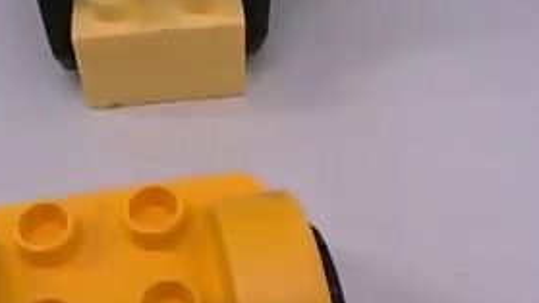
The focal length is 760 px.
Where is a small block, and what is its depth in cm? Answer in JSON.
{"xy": [161, 70], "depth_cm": 14.8}
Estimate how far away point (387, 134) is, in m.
0.14
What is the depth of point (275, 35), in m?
0.16
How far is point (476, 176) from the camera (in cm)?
13.7
